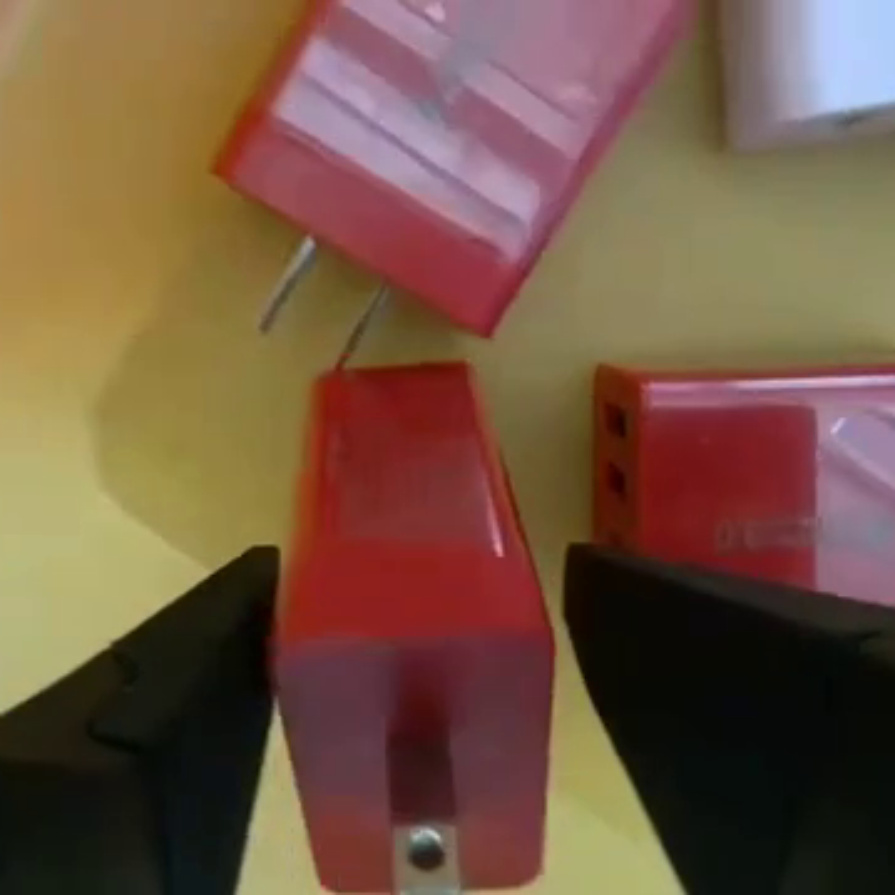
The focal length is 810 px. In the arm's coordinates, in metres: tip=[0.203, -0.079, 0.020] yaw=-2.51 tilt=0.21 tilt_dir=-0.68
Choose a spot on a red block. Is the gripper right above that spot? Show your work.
Red block: at (413, 650)
Where the gripper would land: (434, 583)
Gap right in the image ≈ -0.004 m
Gap up in the image ≈ 0.005 m (measured parallel to the ground, though from here the point appears below the landing spot)
Image right, in the arm's axes = (cos(yaw), sin(yaw)) = (cos(-2.51), sin(-2.51)) = (-0.807, -0.590)
Image up, in the arm's axes = (-sin(yaw), cos(yaw)) = (0.590, -0.807)
Move = gap right × image right + gap up × image up = -0.004 × (-0.807, -0.590) + 0.005 × (0.590, -0.807) = (0.006, -0.002) m
Target = tip + move = (0.203, -0.079) + (0.006, -0.002) = (0.209, -0.081) m
Distance to move = √(0.006² + (-0.002)²) = 0.006 m
Lined up (within 0.02 m)? 0.006 < 0.02, so yes
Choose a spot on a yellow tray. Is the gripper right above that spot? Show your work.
Yellow tray: at (38, 456)
Where the gripper would land: (434, 583)
Gap right in the image ≈ -0.070 m
Gap up in the image ≈ 0.011 m
Image right, in the arm's axes = (cos(yaw), sin(yaw)) = (cos(-2.51), sin(-2.51)) = (-0.807, -0.590)
Image up, in the arm's axes = (-sin(yaw), cos(yaw)) = (0.590, -0.807)
Move = gap right × image right + gap up × image up = -0.070 × (-0.807, -0.590) + 0.011 × (0.590, -0.807) = (0.063, 0.032) m
Target = tip + move = (0.203, -0.079) + (0.063, 0.032) = (0.266, -0.047) m
Distance to move = √(0.063² + 0.032²) = 0.071 m
Lined up (within 0.02 m)? 0.071 ≥ 0.02, so no
